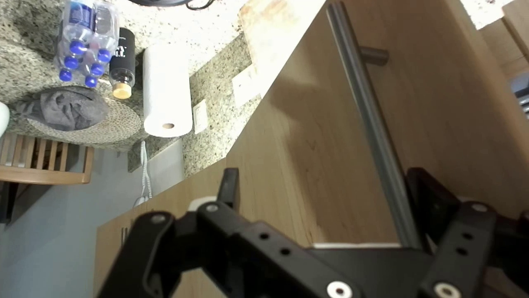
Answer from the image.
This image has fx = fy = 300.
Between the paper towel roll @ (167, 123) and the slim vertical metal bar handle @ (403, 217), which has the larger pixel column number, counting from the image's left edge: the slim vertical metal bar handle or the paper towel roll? the slim vertical metal bar handle
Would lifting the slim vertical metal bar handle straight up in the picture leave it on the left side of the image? no
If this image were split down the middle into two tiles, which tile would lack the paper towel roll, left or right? right
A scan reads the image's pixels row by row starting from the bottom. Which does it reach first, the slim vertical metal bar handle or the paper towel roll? the slim vertical metal bar handle
